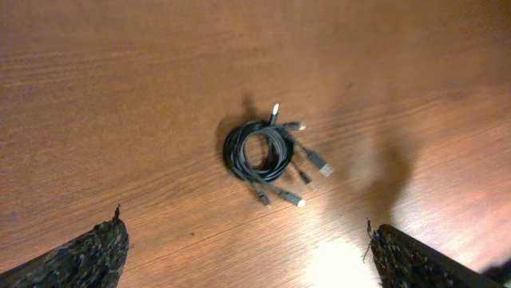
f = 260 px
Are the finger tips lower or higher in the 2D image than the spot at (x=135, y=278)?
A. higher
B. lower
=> A
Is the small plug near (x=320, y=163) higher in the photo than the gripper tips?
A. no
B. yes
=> B
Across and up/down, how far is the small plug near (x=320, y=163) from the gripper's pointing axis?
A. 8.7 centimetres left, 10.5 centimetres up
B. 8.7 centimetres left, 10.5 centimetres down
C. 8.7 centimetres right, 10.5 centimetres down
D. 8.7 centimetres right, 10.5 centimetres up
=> C
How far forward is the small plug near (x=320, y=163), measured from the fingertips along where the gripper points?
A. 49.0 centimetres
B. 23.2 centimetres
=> B
